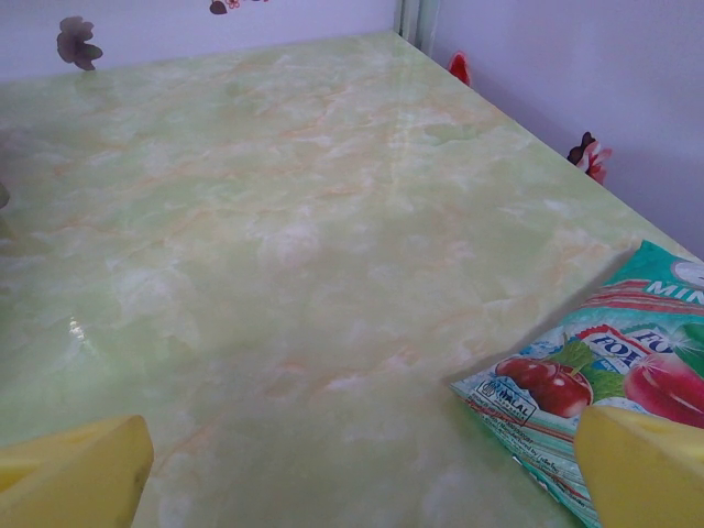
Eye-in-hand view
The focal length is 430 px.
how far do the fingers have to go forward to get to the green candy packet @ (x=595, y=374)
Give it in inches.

1.9 inches ahead.

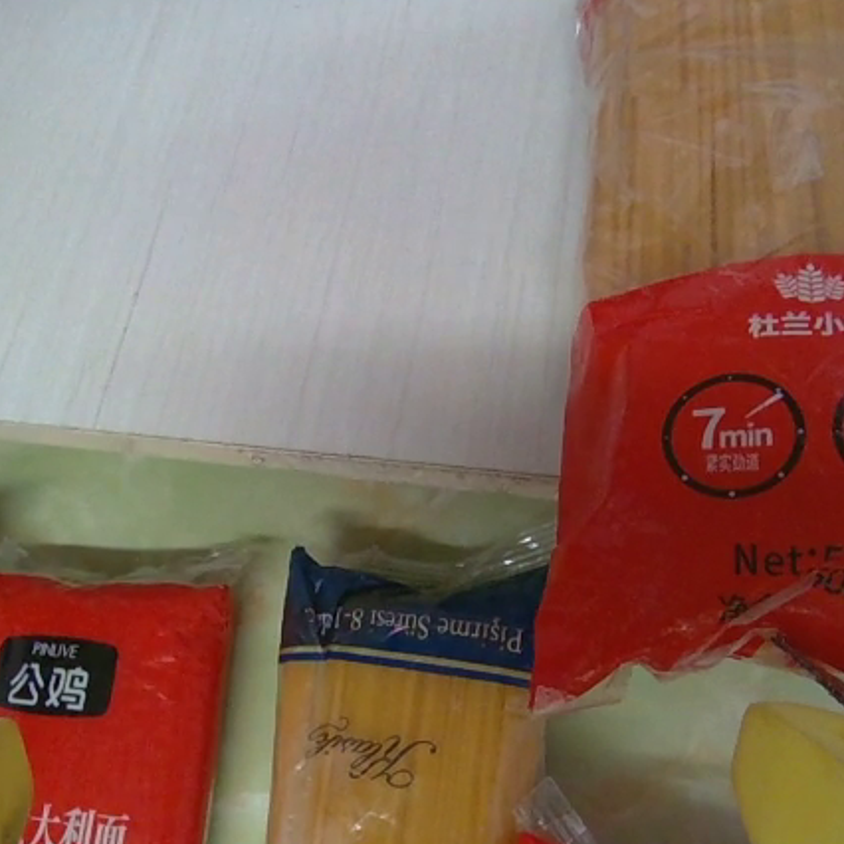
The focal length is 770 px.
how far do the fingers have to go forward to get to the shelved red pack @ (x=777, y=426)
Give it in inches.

1.7 inches ahead.

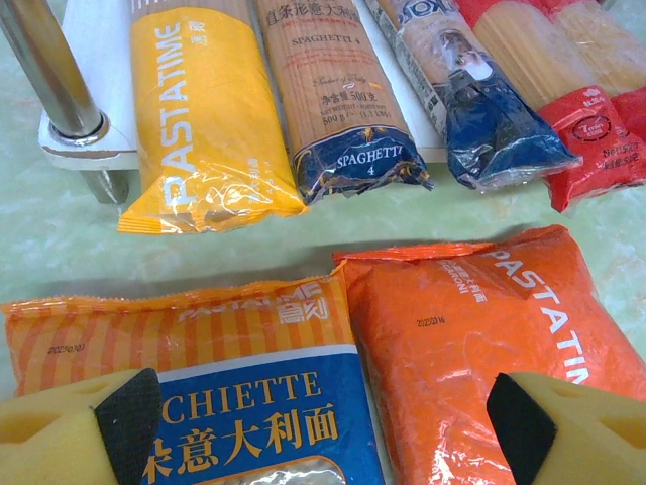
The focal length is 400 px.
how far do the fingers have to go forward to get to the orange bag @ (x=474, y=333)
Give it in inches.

4.0 inches ahead.

